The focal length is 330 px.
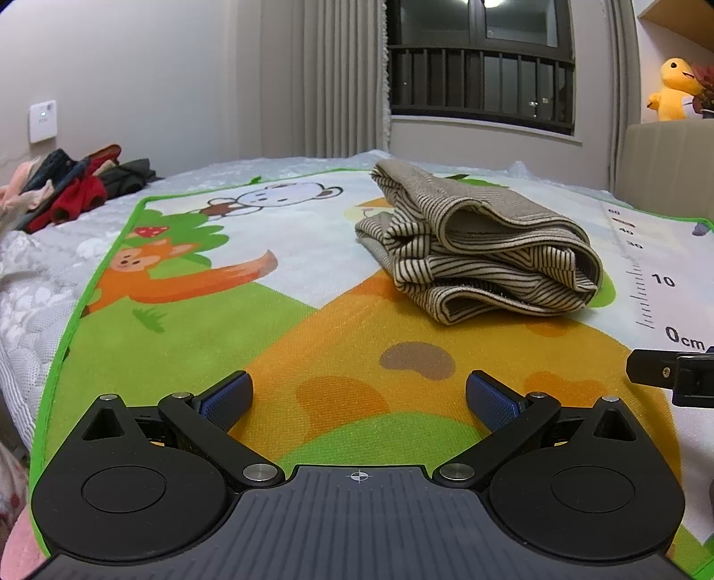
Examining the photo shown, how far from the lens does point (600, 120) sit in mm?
1482

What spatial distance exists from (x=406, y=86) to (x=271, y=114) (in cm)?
98.9

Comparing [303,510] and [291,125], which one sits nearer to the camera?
[303,510]

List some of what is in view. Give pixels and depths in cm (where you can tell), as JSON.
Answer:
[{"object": "bare white mattress", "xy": [26, 285]}, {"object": "play mat", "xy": [187, 339], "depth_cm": 18.4}]

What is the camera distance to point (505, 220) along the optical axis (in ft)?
0.635

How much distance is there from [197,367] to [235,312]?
5.7 cm

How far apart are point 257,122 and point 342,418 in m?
2.194

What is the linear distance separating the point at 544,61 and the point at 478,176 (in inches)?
65.73

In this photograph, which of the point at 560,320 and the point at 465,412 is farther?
the point at 560,320

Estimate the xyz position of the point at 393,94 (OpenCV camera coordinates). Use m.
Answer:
(0.253, -1.472, 2.135)

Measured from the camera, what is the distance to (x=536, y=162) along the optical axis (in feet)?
6.028

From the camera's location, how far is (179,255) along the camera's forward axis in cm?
31.1

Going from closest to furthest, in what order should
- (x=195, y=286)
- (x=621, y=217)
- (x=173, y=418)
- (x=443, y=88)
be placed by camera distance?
(x=173, y=418) → (x=195, y=286) → (x=621, y=217) → (x=443, y=88)

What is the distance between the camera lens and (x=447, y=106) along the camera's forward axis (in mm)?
2009

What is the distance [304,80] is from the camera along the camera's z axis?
2.087 m

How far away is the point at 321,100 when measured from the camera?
2113mm

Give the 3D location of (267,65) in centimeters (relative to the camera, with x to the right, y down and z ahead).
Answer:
(-61.6, -153.5, 179.2)

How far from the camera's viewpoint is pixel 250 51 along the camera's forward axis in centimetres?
160.8
